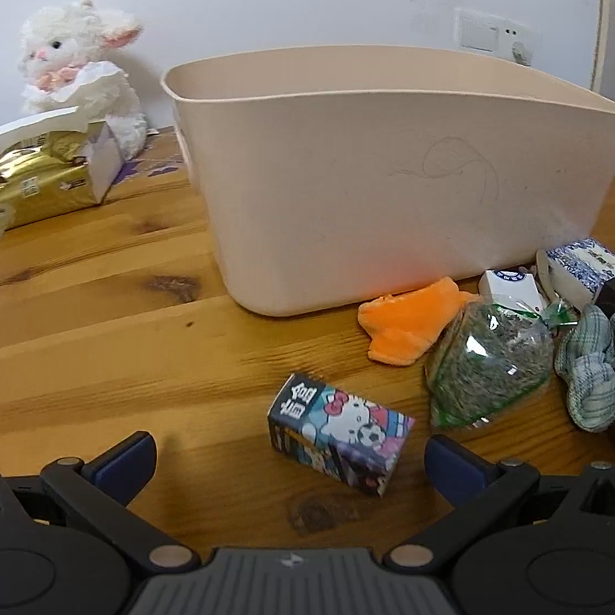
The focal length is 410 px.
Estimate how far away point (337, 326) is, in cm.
20.8
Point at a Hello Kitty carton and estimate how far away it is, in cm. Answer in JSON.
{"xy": [338, 433], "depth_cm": 13.9}
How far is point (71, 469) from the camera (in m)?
0.088
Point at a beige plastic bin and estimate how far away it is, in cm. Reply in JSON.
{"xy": [402, 200], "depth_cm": 16.1}
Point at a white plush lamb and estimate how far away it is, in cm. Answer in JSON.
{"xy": [82, 67], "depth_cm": 33.4}
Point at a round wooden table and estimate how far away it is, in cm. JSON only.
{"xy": [99, 338], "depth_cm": 21.4}
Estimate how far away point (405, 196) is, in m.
0.160
